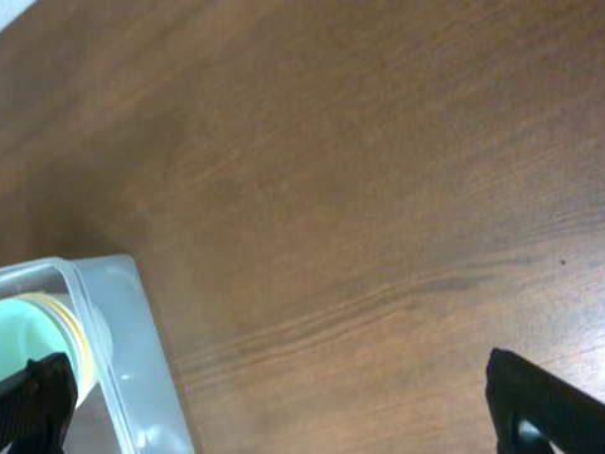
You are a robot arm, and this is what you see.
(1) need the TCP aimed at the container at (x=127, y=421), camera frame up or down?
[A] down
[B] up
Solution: [A]
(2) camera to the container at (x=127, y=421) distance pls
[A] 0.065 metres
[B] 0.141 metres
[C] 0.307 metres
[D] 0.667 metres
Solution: [C]
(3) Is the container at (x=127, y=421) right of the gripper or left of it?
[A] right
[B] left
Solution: [B]
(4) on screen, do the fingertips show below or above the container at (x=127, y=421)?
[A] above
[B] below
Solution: [A]
